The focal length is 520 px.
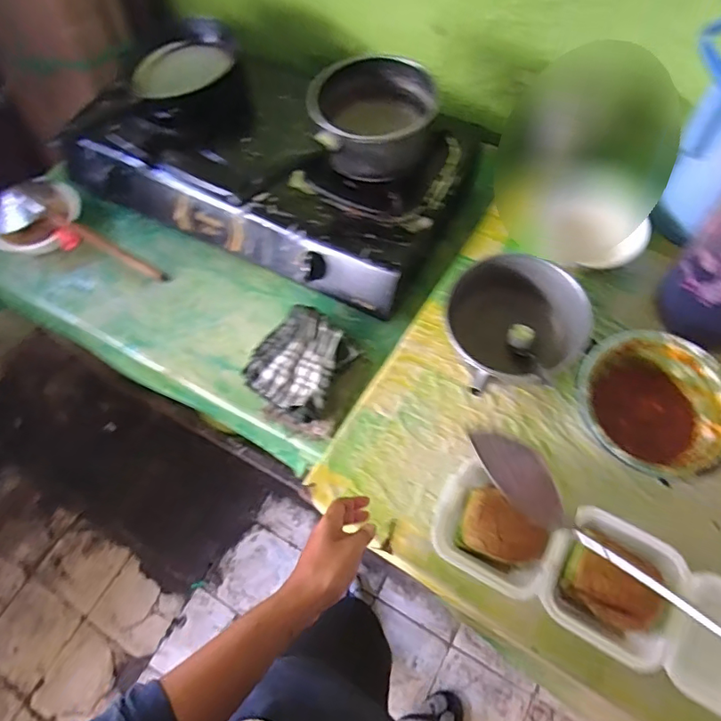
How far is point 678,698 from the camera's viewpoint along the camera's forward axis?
52.4 centimetres

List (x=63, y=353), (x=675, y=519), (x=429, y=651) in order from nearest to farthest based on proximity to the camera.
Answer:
(x=675, y=519)
(x=429, y=651)
(x=63, y=353)

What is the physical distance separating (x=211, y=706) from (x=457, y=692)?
987 mm

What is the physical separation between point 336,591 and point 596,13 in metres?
0.91

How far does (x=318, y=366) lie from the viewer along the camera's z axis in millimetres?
776

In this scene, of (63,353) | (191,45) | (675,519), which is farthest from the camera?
(63,353)

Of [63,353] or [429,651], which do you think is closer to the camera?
[429,651]

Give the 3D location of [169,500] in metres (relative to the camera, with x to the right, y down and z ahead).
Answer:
(-0.515, 0.378, 1.393)

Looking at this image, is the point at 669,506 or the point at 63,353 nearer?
the point at 669,506

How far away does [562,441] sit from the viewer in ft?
2.18

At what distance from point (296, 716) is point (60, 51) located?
1.33 metres

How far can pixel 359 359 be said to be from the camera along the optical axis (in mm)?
806

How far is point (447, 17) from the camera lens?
34.93 inches

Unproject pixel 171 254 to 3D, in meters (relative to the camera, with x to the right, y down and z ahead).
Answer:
(-0.368, -0.207, 1.004)

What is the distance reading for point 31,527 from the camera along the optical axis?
1425 millimetres

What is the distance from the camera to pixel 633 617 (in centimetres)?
53.1

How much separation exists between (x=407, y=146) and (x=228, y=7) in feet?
2.52

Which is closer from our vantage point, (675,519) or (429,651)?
(675,519)

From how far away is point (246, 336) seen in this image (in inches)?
34.67

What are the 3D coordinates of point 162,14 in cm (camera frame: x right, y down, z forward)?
(-44.8, -78.2, 116.7)

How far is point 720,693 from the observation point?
0.51m

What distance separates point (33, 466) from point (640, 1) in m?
1.75

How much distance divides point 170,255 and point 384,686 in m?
0.83
